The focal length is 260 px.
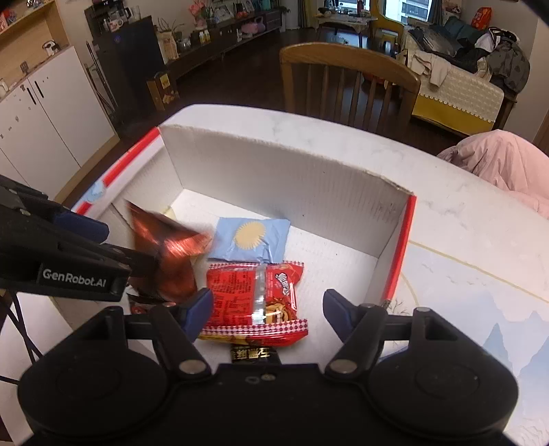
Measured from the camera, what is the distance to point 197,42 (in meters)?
2.138

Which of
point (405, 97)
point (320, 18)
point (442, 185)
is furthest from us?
point (320, 18)

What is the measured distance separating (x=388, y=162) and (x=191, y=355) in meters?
0.373

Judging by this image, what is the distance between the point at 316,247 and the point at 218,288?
0.387 feet

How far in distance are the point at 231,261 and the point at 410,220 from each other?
0.177 m

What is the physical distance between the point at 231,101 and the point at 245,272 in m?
2.040

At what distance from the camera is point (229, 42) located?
241.1 centimetres

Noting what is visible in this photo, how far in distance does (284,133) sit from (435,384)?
1.320 ft

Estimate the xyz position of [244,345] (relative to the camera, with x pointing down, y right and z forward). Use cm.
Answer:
(9.2, -2.0, 19.5)

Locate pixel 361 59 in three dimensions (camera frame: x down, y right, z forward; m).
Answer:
(-0.520, 0.272, 0.595)

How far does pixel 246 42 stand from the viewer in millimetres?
2889

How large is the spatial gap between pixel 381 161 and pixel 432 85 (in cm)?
145.4

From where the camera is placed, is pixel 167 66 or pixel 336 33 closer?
pixel 167 66

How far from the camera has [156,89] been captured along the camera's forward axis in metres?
1.778

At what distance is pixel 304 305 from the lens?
24.3cm

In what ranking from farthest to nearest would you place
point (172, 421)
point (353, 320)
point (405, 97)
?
point (405, 97) > point (353, 320) > point (172, 421)

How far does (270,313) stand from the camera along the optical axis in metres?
0.188

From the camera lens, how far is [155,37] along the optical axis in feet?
5.088

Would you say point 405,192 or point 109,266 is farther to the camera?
point 405,192

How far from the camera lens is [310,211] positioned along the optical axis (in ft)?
0.846

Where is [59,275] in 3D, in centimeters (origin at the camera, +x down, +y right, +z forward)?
(1.6, -8.2, 7.4)

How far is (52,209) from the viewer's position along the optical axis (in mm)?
133

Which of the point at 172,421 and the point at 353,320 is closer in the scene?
the point at 172,421
